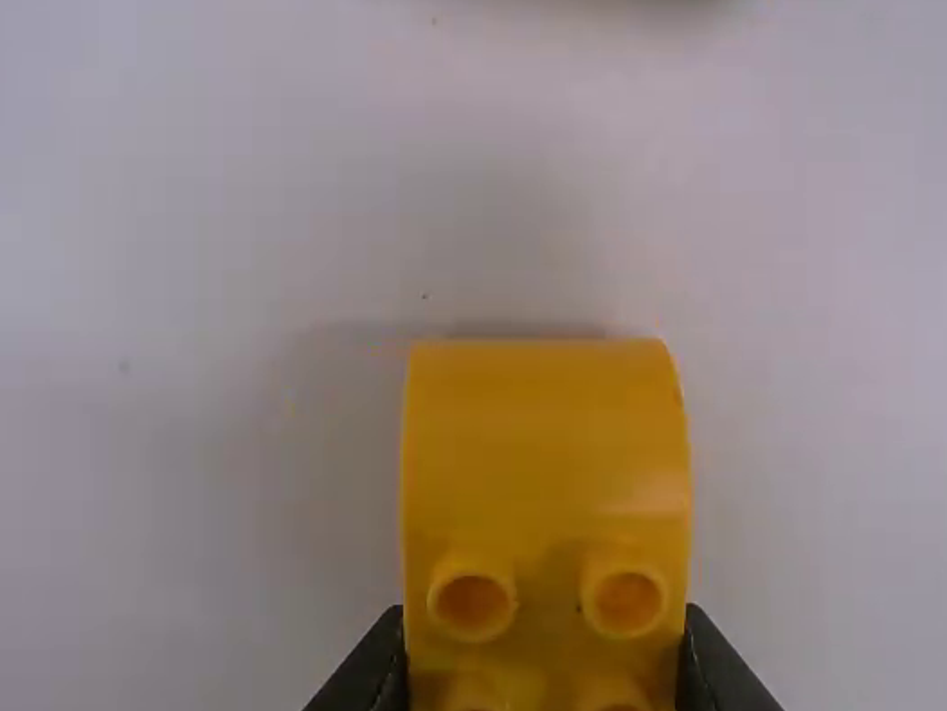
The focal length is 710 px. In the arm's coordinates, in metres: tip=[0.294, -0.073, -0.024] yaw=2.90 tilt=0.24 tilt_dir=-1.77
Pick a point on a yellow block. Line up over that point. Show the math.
Yellow block: pixel (550, 476)
Going straight down, the gripper lands at: (530, 646)
Offset right in the picture ≈ 0.002 m
Offset up in the picture ≈ 0.029 m
Picture right, in the arm's axes = (cos(yaw), sin(yaw)) = (cos(2.90), sin(2.90)) = (-0.971, 0.239)
Picture up, in the arm's axes = (-sin(yaw), cos(yaw)) = (-0.239, -0.971)
Move = offset right · picture right + offset up · picture up = 0.002 · (-0.971, 0.239) + 0.029 · (-0.239, -0.971) = (-0.009, -0.028) m
Goal = tip + move = (0.294, -0.073) + (-0.009, -0.028) = (0.285, -0.101) m
Distance to move = √((-0.009)² + (-0.028)²) = 0.029 m
Lined up to begin with (within 0.02 m)? 0.029 ≥ 0.02, so no
